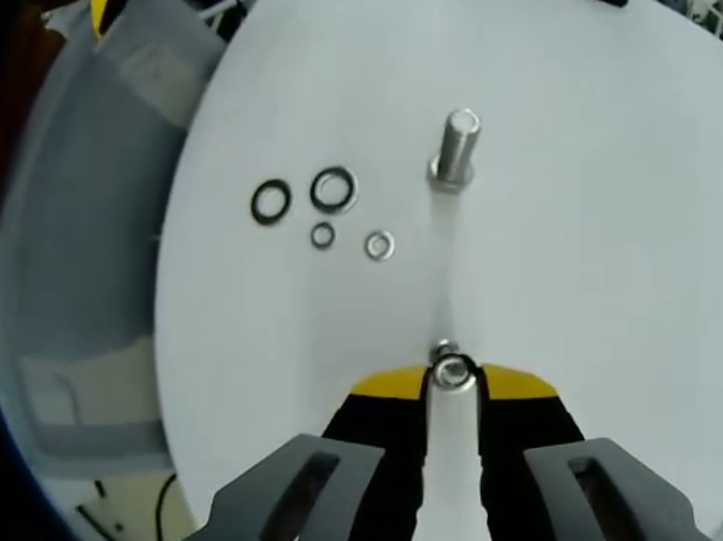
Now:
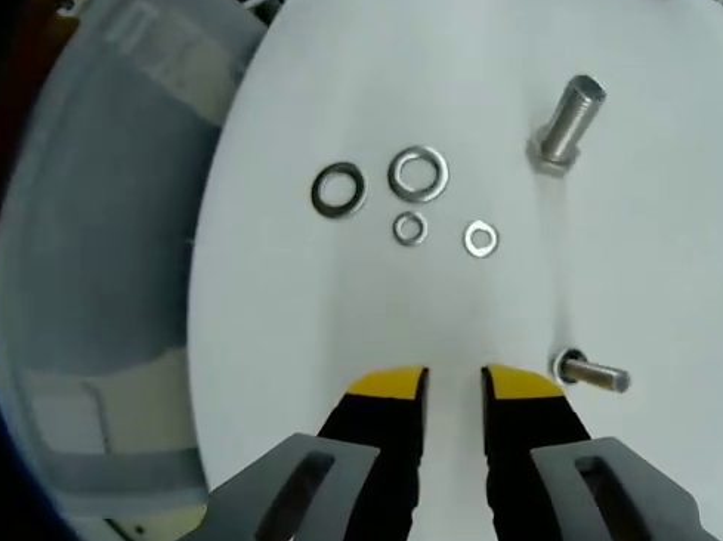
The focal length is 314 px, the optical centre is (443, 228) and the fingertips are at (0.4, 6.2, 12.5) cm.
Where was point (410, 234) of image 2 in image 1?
[324, 240]
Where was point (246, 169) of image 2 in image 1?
[201, 180]
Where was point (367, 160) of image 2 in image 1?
[295, 177]
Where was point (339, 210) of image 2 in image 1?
[271, 219]
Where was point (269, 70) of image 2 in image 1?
[226, 90]
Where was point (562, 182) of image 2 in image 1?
[457, 199]
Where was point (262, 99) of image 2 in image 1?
[218, 117]
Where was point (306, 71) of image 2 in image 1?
[255, 93]
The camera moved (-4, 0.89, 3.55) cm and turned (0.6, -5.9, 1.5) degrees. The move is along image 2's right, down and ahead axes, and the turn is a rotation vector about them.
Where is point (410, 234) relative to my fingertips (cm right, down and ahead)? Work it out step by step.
Match in image 1: (324, 240)
Lens distortion: too large to triangulate
Depth by eye ≈ 17.0 cm
Right of the camera = (x − centre x) × depth / focal length = (410 − 443) × 17.0 / 314 = -1.8 cm
Down from the camera = (y − centre y) × depth / focal length = (234 − 228) × 17.0 / 314 = 0.3 cm
From the fingertips = (right, down, depth) − fingertips = (-1.8, 0.3, 17.0) − (0.4, 6.2, 12.5) = (-2.2, -5.9, 4.5) cm
Between the fingers? no
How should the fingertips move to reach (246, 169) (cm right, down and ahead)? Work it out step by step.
Match in image 1: (201, 180)
Lens distortion: large, but it mostly cancels out here
With the camera's turn undone = (201, 180) rotated by (-0.6, 5.9, -1.5) degrees = (248, 192)
Shift in y = 192 − 169 = 23 px
Pixels from centre = 192 − 228 = -36 px
Depth = (focal length × move down − pixels from centre × move ahead) / shift = (314 × 0.89 − (-36) × 3.55) / 23 = (279.46 − (-127.8)) / 23 = 407.26 / 23 = 17.7 cm
Right of the camera ≈ -13.1 cm
Down from the camera ≈ -4.0 cm
From the fingertips = (right, down, depth) − fingertips = (-13.1, -4.0, 17.7) − (0.4, 6.2, 12.5) = (-13.5, -10.2, 5.2) cm
Between the fingers? no
